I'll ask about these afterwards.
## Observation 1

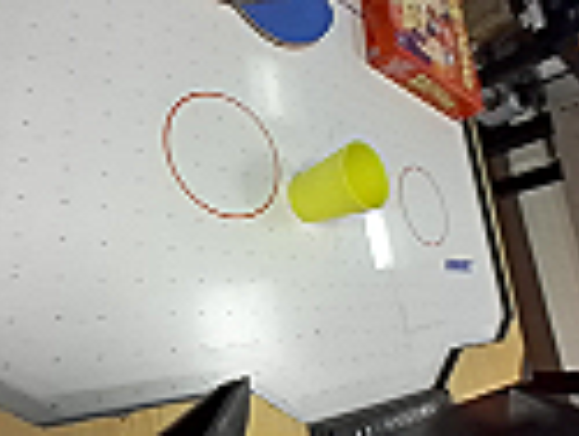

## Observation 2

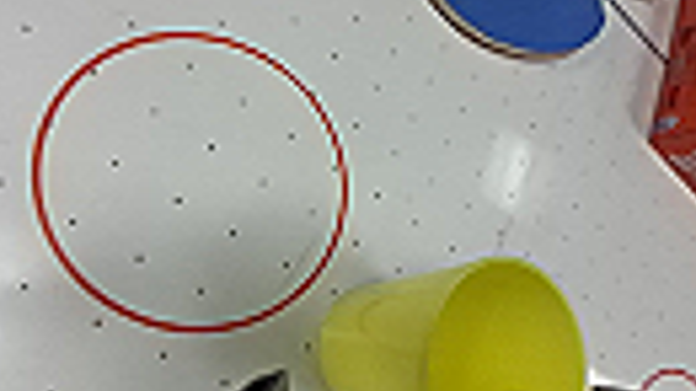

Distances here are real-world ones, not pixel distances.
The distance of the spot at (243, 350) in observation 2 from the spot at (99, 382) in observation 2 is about 51 mm.
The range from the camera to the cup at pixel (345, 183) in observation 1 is 382 mm.
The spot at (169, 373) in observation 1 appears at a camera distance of 311 mm.
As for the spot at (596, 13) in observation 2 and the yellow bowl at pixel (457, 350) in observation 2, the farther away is the spot at (596, 13) in observation 2.
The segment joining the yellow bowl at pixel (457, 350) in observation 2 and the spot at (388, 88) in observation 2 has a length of 134 mm.
